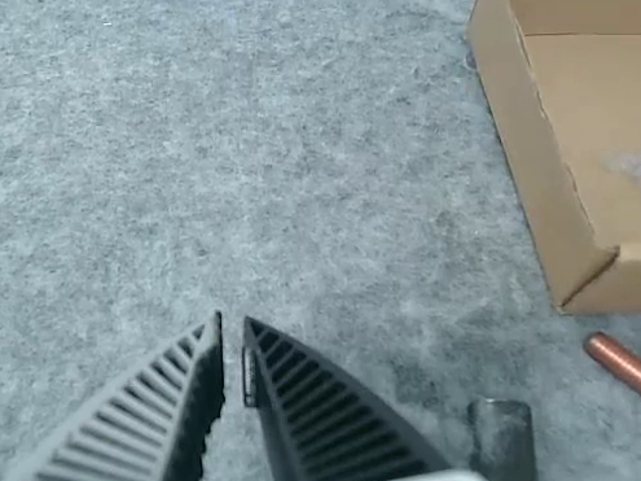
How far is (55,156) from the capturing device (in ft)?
0.700

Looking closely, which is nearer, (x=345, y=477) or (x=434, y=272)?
(x=345, y=477)

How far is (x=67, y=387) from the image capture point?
0.567 feet

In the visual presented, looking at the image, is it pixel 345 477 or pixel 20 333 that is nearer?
pixel 345 477

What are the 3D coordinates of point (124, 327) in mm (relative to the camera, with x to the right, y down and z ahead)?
(-62, 27, 182)

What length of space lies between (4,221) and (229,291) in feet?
0.280

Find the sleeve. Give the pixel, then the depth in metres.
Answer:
(504, 440), 0.167 metres

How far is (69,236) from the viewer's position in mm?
197

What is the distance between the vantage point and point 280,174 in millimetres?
212

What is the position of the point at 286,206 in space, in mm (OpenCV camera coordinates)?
(-12, -12, 205)

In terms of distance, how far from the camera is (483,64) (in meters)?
0.245

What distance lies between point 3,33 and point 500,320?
23.1 centimetres

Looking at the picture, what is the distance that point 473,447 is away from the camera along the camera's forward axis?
172 mm

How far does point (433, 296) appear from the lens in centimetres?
19.5

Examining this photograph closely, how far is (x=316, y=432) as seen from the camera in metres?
0.093

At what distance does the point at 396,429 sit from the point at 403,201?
0.129 metres

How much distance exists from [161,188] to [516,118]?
5.19 inches

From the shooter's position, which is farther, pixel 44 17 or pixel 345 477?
pixel 44 17
